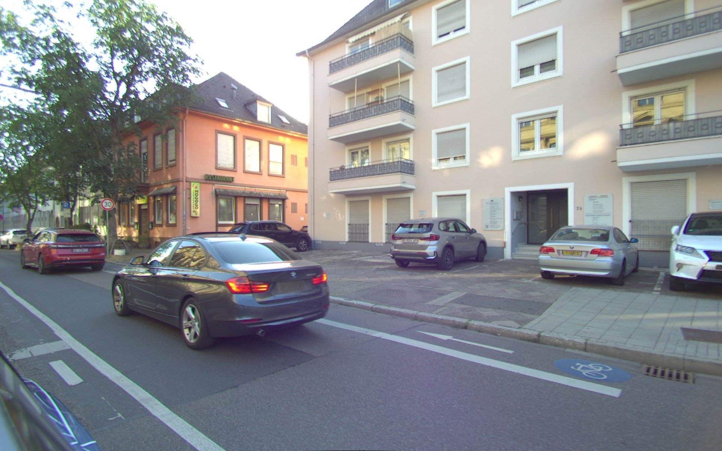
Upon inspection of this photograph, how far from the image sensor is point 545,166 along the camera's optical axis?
13.4m

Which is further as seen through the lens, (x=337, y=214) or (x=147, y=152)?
(x=147, y=152)

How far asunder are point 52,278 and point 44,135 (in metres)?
16.0

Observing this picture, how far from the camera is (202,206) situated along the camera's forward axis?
23.3 meters

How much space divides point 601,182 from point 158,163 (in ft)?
79.4

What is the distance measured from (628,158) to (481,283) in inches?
241

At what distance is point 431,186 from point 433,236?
5711mm

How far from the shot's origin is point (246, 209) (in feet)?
87.8

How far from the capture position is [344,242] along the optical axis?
19.7 m

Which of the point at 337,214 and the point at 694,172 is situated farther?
the point at 337,214

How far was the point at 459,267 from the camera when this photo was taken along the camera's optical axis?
12312 millimetres

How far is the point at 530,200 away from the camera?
1572 cm

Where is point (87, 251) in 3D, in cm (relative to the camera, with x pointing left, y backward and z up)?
(903, -1266, -90)

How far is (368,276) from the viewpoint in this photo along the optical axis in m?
11.0

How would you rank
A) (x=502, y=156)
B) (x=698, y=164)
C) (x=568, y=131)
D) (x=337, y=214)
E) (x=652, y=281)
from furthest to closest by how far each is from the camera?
1. (x=337, y=214)
2. (x=502, y=156)
3. (x=568, y=131)
4. (x=698, y=164)
5. (x=652, y=281)

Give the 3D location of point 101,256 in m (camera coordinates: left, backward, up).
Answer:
(8.81, -13.02, -1.09)

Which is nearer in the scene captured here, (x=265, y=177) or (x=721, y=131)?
(x=721, y=131)

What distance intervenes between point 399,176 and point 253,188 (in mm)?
13231

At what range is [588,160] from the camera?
1255 cm

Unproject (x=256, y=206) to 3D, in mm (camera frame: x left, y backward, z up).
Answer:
(7075, -26751, 1253)

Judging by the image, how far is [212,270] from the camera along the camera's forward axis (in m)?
4.57

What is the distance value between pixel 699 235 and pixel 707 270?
3.28 ft

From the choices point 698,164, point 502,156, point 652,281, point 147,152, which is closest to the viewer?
point 652,281
